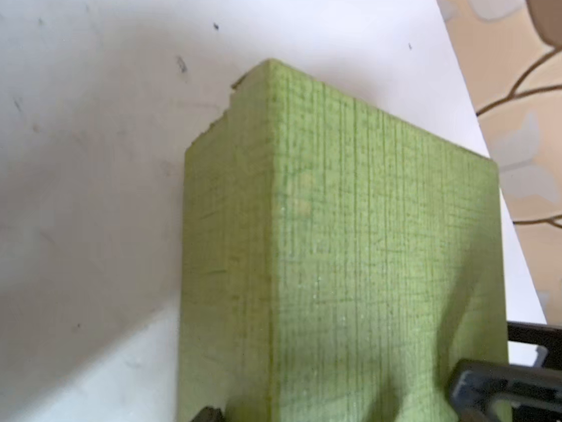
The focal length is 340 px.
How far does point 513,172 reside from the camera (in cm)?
35.0

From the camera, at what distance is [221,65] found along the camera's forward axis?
17.1cm

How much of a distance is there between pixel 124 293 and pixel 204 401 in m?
0.05

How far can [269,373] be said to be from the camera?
0.08 metres

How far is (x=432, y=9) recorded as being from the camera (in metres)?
0.28

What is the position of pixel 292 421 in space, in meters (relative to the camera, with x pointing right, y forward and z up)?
(0.003, 0.079, -0.048)

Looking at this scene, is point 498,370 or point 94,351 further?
point 94,351

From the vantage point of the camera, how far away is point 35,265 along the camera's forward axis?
0.415ft

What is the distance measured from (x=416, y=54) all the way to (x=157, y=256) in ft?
0.76

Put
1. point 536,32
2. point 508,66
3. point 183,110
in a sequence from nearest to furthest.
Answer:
1. point 183,110
2. point 536,32
3. point 508,66

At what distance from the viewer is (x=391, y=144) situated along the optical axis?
10.9 cm

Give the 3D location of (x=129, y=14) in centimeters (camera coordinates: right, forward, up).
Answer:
(-5.8, 15.4, 7.3)

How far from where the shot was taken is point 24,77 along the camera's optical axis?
0.13m

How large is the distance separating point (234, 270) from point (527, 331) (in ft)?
0.57

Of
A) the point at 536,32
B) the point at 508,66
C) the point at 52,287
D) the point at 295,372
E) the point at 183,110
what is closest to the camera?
the point at 295,372

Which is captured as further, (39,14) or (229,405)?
(39,14)

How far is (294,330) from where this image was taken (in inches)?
3.24

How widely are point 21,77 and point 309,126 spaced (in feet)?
0.34

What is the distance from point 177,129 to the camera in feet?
0.51

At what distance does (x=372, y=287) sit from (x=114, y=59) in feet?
0.42

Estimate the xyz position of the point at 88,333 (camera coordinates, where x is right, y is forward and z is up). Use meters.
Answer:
(-0.066, 0.130, -0.041)

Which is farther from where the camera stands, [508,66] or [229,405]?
[508,66]

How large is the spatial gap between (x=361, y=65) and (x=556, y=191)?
278 millimetres
